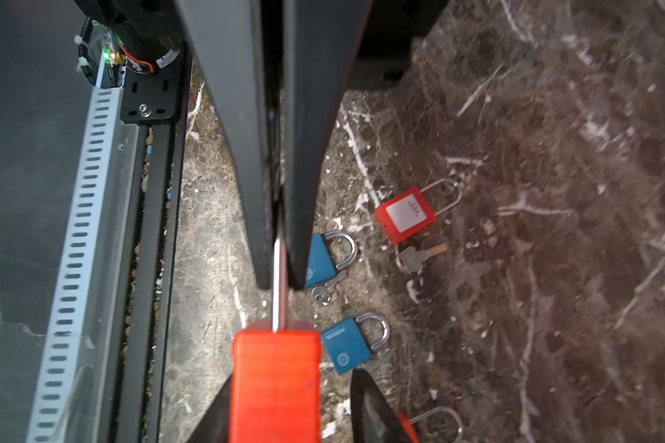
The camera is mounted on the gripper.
With y growing downward, would a filter keeping objects whose y is smaller than the y of the red padlock @ column 404, row 216 keep the thin metal key @ column 319, row 293?

no

A gripper heading camera-right to come level with the red padlock @ column 404, row 216 halts here. Which error is this, stopped short or overshot?

stopped short

Calling sorted(objects, key=lambda o: o.y) on pixel coordinates with y pointing down, which is first, the blue padlock @ column 348, row 349 or the red padlock @ column 404, row 216?

the red padlock

